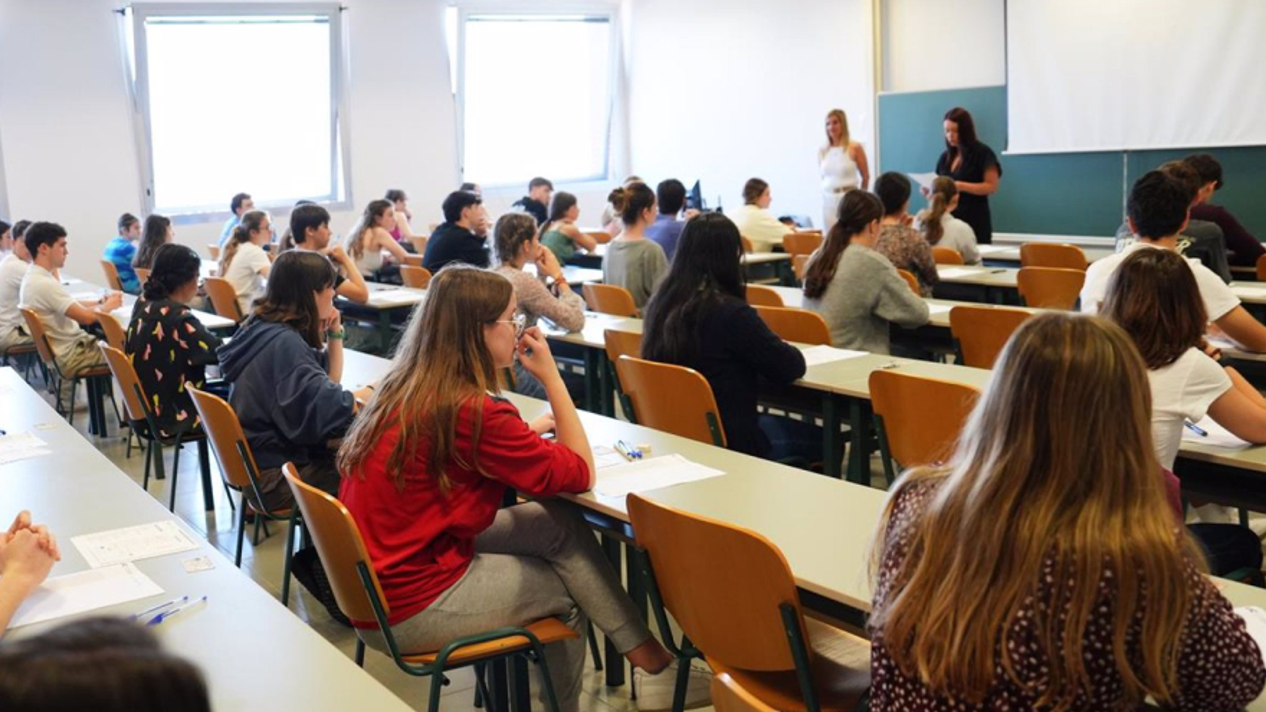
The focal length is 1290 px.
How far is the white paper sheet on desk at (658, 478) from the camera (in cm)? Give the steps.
Edges: (596, 496), (721, 470)
Physical size ≈ 29.3 cm
Size in pixels = √((721 - 596)² + (496 - 470)²) = 128 px
Distance = focal length · physical size / size in pixels = 1290 · 29.3 / 128 = 295.3 cm
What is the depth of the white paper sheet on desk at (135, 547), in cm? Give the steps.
Edges: (79, 553), (190, 534)
Physical size ≈ 22.8 cm
Size in pixels = √((190 - 79)² + (553 - 534)²) = 113 px
Distance = focal length · physical size / size in pixels = 1290 · 22.8 / 113 = 260.3 cm
